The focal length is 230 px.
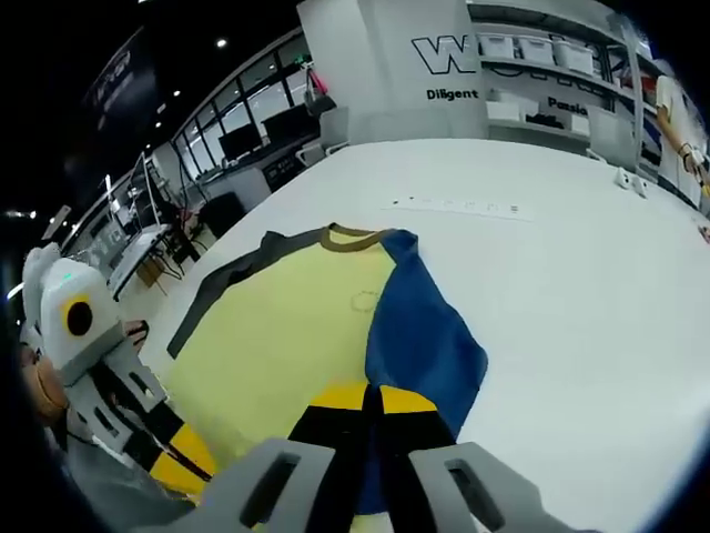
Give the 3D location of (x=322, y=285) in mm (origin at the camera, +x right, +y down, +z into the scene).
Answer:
(-64, 11, 313)

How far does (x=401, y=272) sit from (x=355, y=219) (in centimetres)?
19.7

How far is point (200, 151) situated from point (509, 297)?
6334mm

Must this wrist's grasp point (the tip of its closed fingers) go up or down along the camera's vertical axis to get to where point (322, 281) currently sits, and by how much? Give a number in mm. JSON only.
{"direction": "up", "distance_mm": 50}

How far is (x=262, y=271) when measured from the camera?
0.375 metres

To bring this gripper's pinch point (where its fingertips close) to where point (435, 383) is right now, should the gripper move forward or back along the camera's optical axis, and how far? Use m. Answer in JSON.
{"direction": "forward", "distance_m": 0.041}

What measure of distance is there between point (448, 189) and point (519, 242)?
213 millimetres

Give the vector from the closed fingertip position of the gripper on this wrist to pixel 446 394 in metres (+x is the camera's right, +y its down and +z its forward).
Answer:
(0.049, 0.037, 0.033)

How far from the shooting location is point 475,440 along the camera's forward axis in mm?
142

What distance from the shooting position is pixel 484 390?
17.1 cm

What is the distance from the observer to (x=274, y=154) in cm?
184.9

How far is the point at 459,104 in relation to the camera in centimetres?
177.8

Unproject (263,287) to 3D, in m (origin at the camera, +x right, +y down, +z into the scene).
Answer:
(-0.167, 0.015, 0.342)

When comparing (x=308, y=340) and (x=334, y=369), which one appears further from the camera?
(x=308, y=340)

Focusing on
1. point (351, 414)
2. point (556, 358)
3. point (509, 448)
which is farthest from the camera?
point (556, 358)

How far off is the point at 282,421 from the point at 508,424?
207mm

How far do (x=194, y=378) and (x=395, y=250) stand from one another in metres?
0.345

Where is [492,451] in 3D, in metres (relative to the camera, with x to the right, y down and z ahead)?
(0.098, 0.140, 0.130)

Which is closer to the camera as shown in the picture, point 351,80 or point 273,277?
point 273,277

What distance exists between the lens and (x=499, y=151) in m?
0.595

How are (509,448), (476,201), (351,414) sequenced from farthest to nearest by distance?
(476,201)
(509,448)
(351,414)

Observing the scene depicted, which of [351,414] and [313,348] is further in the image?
[313,348]

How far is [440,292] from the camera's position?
262 mm

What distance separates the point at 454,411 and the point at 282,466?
0.149 m

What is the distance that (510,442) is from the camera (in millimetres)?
129

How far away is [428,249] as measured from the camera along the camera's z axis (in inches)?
12.65

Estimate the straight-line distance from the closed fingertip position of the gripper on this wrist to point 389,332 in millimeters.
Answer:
86
